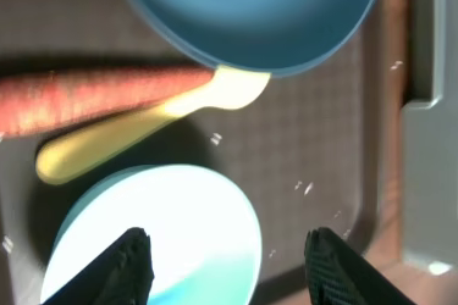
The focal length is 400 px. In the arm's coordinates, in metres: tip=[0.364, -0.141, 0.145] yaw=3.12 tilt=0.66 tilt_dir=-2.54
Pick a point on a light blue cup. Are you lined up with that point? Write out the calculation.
Light blue cup: pixel (178, 200)
Spot straight below the gripper: (85, 148)
Gap right in the image ≈ 0.049 m
Gap up in the image ≈ -0.033 m
Image right, in the arm's axes = (cos(yaw), sin(yaw)) = (cos(3.12), sin(3.12)) = (-1.000, 0.022)
Image up, in the arm's axes = (-sin(yaw), cos(yaw)) = (-0.022, -1.000)
Move = gap right × image right + gap up × image up = 0.049 × (-1.000, 0.022) + (-0.033) × (-0.022, -1.000) = (-0.048, 0.034) m
Goal = tip + move = (0.364, -0.141) + (-0.048, 0.034) = (0.316, -0.107) m
Length of the move = √((-0.048)² + 0.034²) = 0.059 m
Lined up (within 0.02 m)? 0.059 ≥ 0.02, so no
